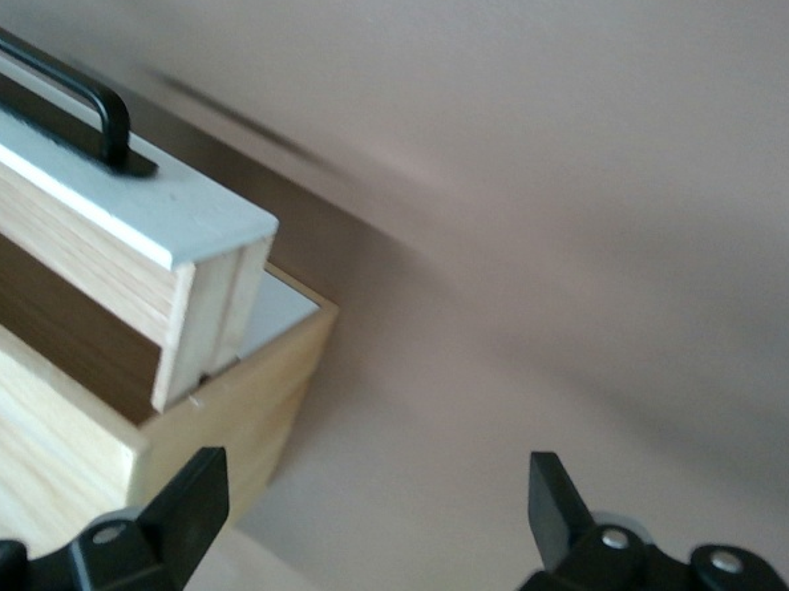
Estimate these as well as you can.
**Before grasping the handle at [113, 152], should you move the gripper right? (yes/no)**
No.

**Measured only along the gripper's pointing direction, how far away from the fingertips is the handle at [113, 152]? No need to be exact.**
About 11 cm.

